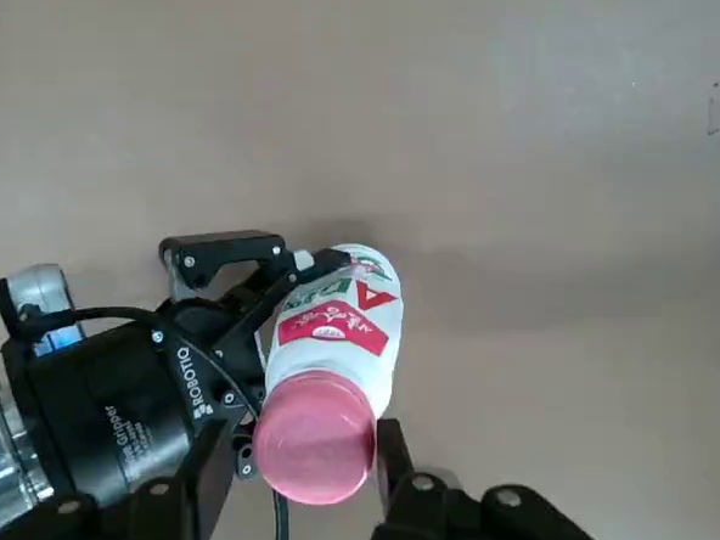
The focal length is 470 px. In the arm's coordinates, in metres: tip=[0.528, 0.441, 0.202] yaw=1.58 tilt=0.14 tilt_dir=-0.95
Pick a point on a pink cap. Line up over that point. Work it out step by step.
Pink cap: at (316, 438)
Spot straight below the gripper: (306, 437)
Offset right in the image ≈ 0.005 m
Offset up in the image ≈ 0.003 m
Image right, in the arm's axes = (cos(yaw), sin(yaw)) = (cos(1.58), sin(1.58)) = (-0.009, 1.000)
Image up, in the arm's axes = (-sin(yaw), cos(yaw)) = (-1.000, -0.009)
Move = offset right * image right + offset up * image up = 0.005 * (-0.009, 1.000) + 0.003 * (-1.000, -0.009) = (-0.003, 0.005) m
Target = tip + move = (0.528, 0.441) + (-0.003, 0.005) = (0.525, 0.446) m
Length of the move = sqrt((-0.003)^2 + 0.005^2) = 0.006 m
Lined up already (within 0.02 m)? 0.006 < 0.02, so yes
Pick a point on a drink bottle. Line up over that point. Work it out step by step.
Drink bottle: at (337, 324)
Spot straight below the gripper: (306, 437)
Offset right in the image ≈ 0.005 m
Offset up in the image ≈ 0.025 m
Image right, in the arm's axes = (cos(yaw), sin(yaw)) = (cos(1.58), sin(1.58)) = (-0.009, 1.000)
Image up, in the arm's axes = (-sin(yaw), cos(yaw)) = (-1.000, -0.009)
Move = offset right * image right + offset up * image up = 0.005 * (-0.009, 1.000) + 0.025 * (-1.000, -0.009) = (-0.025, 0.005) m
Target = tip + move = (0.528, 0.441) + (-0.025, 0.005) = (0.503, 0.446) m
Length of the move = sqrt((-0.025)^2 + 0.005^2) = 0.025 m
Lined up already (within 0.02 m)? 0.025 >= 0.02, so no
